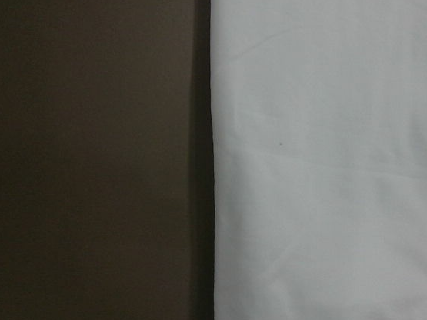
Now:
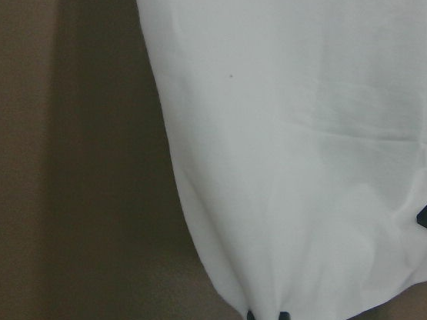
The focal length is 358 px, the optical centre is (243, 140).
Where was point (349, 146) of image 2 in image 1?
[419, 183]
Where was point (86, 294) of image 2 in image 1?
out of view
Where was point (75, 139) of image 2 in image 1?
[193, 185]
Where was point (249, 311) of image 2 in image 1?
out of view
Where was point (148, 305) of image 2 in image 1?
out of view
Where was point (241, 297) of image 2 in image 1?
out of view
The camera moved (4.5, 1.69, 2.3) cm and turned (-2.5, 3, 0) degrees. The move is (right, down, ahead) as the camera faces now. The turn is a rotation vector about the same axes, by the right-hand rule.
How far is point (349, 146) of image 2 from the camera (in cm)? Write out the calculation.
Match in image 1: (419, 183)
Lens distortion: small
Without the rotation = (419, 183) rotated by (2.5, -3, 0) degrees = (396, 166)
Parallax in x = 396 − 349 = 47 px
Pixels from centre = 396 − 243 = 153 px
Depth = (focal length × move right − pixels from centre × move ahead) / parallax = (358 × 4.5 − 153 × 2.3) / 47 = (1611 − 351.9) / 47 = 1259.1 / 47 = 26.8 cm
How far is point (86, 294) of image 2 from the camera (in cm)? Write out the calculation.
Match in image 1: out of view, so can't triangulate
Estimated depth ≈ 17.6 cm
